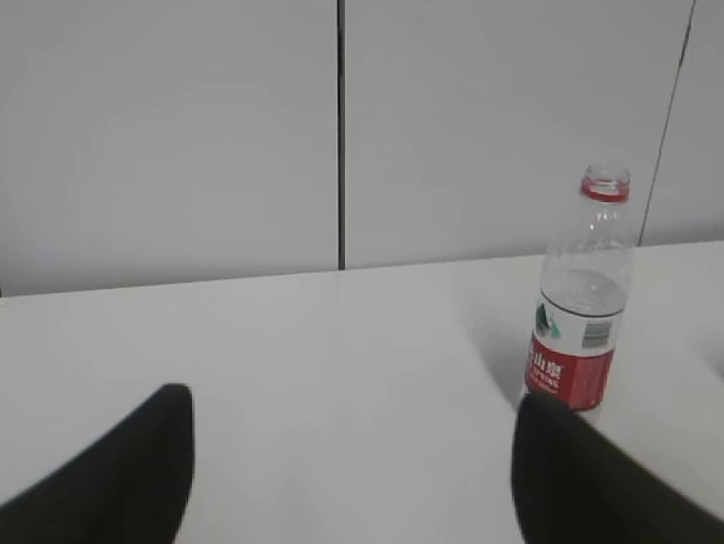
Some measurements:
[request] How do the bottle near column 581, row 304 and the point at column 617, row 432 compare, which is closer to the camera?
[reply] The bottle near column 581, row 304.
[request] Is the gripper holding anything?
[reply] No, nothing is held between the gripper's fingers.
[request] What is the distance between the camera and the point at column 715, row 163?
[reply] Roughly 741 mm.
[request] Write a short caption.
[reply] A clear plastic bottle with a red and white label stands on a white table.
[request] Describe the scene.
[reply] A clear plastic bottle with a red and white label stands on the right side of a plain white surface. Behind it are light grey panels with dark vertical seams. Two dark, blurry gripper fingers reach in from the bottom corners.
